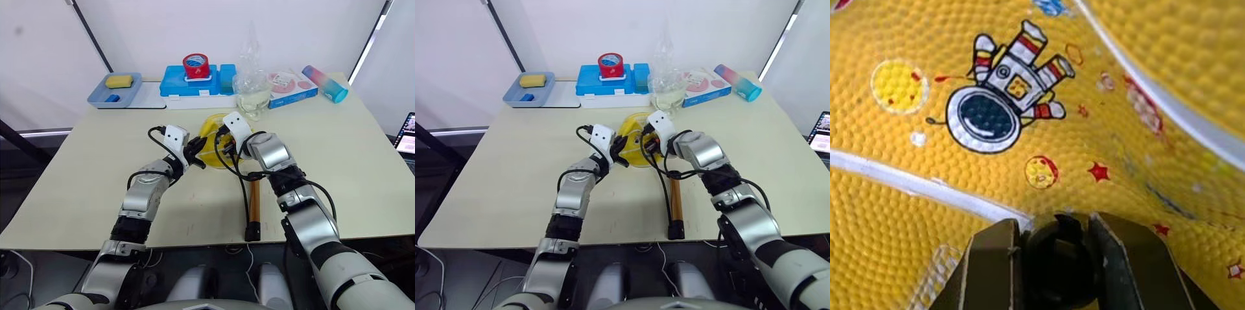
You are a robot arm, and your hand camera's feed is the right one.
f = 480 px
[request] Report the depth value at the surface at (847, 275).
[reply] 0.098 meters
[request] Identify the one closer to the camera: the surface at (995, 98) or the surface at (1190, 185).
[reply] the surface at (1190, 185)
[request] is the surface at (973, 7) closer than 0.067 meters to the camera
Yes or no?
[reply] no
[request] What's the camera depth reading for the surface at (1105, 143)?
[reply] 0.092 meters
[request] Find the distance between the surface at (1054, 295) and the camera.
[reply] 0.089 meters
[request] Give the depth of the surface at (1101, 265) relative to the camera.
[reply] 0.089 meters
